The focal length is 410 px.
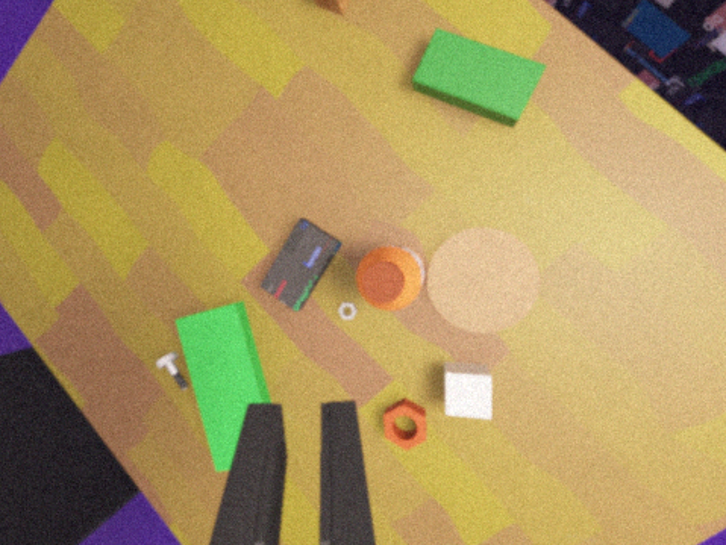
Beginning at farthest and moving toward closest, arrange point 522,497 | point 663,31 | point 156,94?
point 663,31
point 156,94
point 522,497

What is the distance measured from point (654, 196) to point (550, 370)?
0.172 meters

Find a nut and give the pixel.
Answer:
(343, 314)

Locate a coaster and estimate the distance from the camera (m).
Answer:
[484, 280], 0.391 m

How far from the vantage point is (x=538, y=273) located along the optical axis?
1.254 feet

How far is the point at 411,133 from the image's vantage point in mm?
395

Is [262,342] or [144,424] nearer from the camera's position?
[262,342]

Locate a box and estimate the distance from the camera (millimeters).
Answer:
[300, 264], 403 millimeters

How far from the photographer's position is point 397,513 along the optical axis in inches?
16.82

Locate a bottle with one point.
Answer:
(390,277)

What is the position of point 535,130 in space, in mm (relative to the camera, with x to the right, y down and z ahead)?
(152, -128, 377)

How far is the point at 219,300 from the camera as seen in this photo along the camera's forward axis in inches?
17.50

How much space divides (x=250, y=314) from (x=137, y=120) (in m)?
0.264

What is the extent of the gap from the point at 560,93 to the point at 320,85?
0.724 feet

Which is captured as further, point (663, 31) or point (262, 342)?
point (663, 31)

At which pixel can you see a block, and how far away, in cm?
(467, 389), 36.8 cm

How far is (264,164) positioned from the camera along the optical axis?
1.387 ft

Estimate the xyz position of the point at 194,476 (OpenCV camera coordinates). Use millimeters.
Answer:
(-200, 240, 467)

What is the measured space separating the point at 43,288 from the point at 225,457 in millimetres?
324

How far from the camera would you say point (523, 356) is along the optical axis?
0.394 meters

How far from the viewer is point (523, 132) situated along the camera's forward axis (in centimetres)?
37.9

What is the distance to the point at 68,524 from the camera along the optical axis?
40.58 inches
